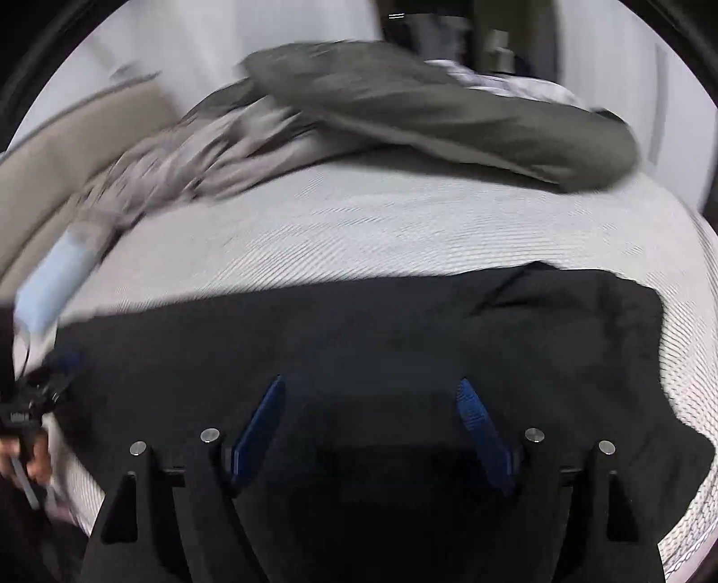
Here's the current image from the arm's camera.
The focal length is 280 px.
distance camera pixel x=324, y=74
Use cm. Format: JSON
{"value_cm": 39.5}
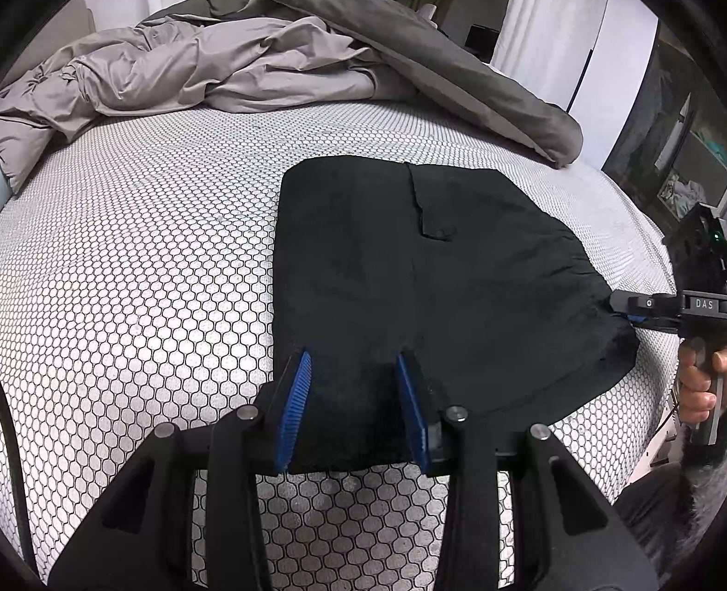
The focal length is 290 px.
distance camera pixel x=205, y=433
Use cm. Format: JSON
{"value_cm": 6.6}
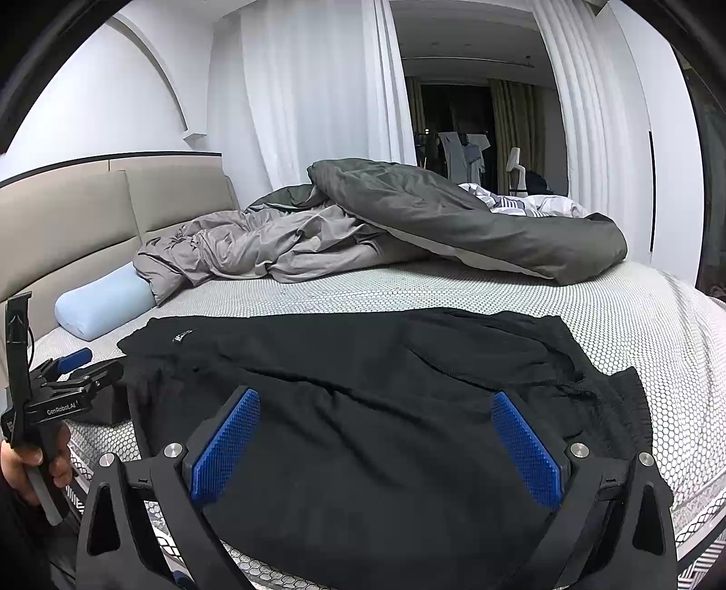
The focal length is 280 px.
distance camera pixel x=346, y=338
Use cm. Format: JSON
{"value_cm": 41.2}
